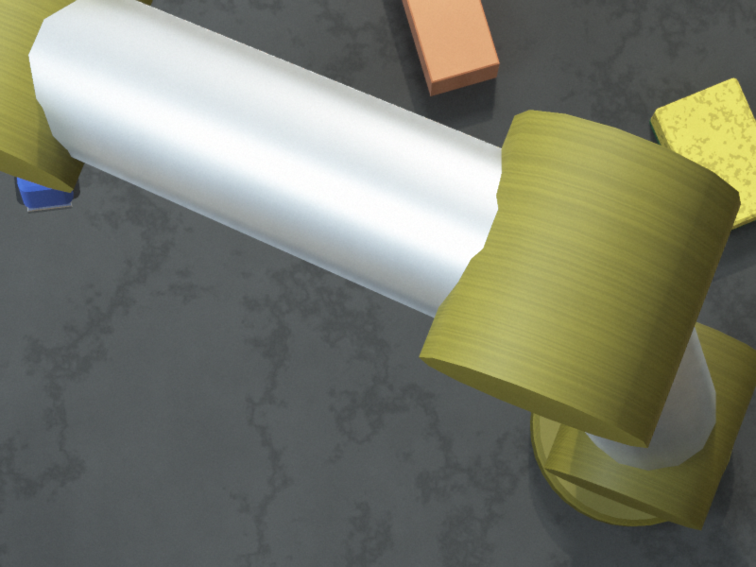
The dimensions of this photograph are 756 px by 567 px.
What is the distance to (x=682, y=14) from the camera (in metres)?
1.395

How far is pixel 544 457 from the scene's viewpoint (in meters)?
1.327

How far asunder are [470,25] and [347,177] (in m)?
0.526

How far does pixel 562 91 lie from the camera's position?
54.71 inches

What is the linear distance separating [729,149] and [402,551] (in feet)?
1.075

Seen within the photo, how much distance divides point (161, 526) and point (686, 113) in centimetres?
42.4

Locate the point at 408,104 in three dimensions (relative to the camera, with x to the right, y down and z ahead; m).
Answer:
(0.020, -0.117, 1.389)

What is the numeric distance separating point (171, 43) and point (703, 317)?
22.77 inches

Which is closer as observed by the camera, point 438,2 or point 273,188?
point 273,188

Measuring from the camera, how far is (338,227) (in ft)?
2.784

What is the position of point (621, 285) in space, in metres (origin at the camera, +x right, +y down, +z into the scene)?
(0.091, 0.001, 0.798)

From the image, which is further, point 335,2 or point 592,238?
point 335,2

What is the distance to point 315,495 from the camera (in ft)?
4.460

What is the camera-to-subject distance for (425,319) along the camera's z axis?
137.2 centimetres

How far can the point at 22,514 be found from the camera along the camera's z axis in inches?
53.51

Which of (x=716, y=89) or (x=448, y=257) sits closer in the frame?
(x=448, y=257)

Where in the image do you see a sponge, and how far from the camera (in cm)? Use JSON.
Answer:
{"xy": [714, 138], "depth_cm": 134.9}

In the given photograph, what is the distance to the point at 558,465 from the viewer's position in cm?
120.1
